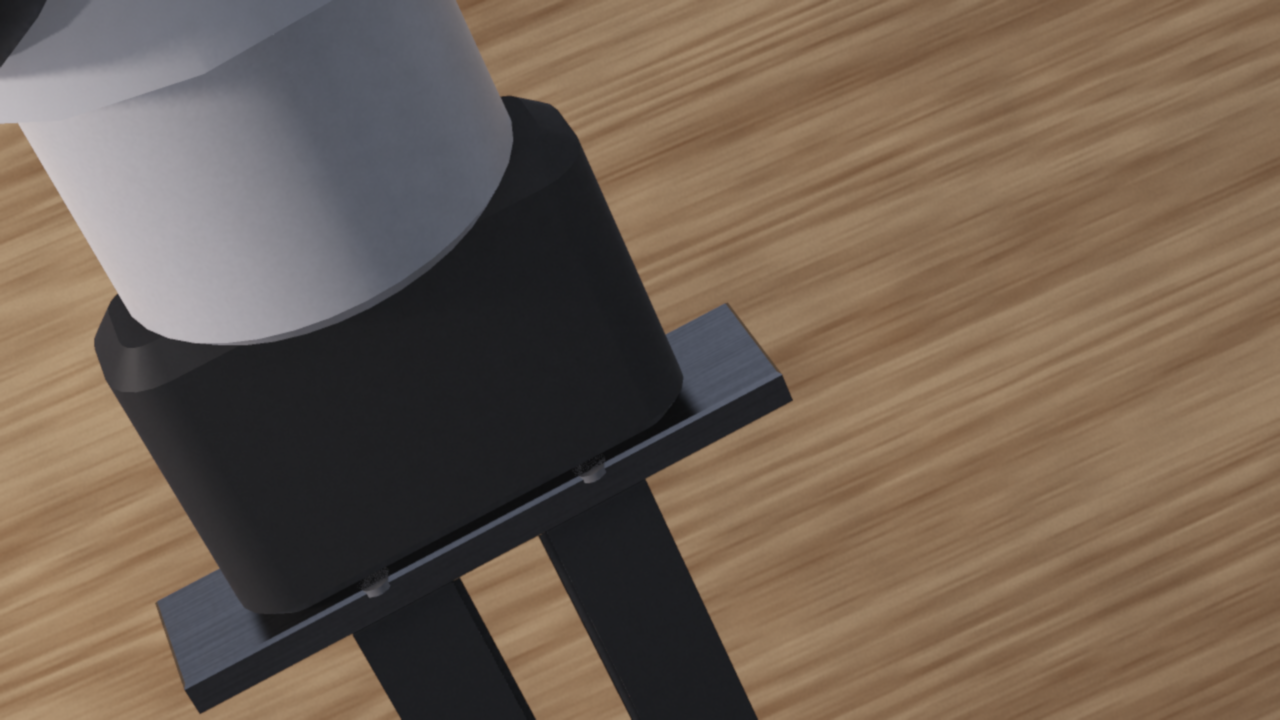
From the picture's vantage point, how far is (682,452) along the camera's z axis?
396 mm

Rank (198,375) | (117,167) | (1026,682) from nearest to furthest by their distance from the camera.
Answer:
(117,167), (198,375), (1026,682)

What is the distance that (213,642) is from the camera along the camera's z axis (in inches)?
15.45

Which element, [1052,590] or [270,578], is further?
[1052,590]

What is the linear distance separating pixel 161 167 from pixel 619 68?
0.461 meters

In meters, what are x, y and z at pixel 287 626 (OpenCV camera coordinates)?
(-0.049, 0.037, 0.389)

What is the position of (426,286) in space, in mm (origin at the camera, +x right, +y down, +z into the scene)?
(-28, -10, 367)

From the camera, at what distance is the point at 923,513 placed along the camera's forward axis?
752 millimetres

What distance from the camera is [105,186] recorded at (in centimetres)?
33.8

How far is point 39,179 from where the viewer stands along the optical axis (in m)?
0.777

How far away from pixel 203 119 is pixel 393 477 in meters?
0.070

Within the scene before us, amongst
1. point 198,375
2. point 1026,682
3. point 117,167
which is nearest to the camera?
point 117,167

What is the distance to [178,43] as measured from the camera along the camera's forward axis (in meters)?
0.310

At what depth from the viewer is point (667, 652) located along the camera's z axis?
41.5 cm

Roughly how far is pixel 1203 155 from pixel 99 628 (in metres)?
0.328

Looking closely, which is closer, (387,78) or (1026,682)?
(387,78)

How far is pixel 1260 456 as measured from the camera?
75.7cm

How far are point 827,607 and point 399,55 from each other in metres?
0.426

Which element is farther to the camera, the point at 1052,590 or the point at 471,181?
the point at 1052,590

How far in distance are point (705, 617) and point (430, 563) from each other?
4.6cm

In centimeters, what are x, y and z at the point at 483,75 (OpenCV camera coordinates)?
(-2.0, -3.6, 35.8)

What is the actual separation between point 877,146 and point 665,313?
7.7 cm

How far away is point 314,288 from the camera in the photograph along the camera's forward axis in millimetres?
344
